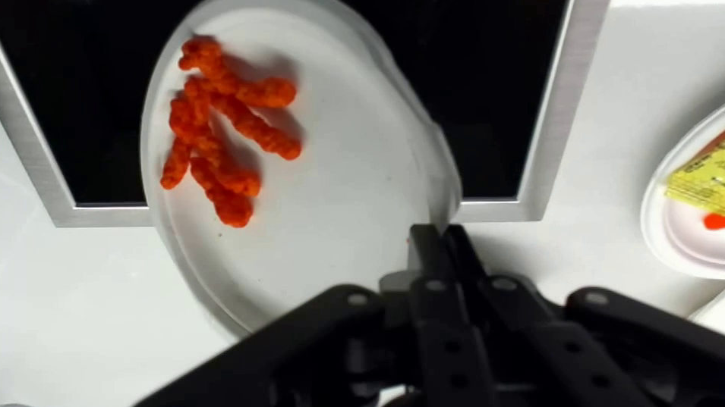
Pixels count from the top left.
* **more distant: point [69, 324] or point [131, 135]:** point [69, 324]
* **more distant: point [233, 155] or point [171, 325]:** point [171, 325]
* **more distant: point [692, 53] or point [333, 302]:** point [692, 53]
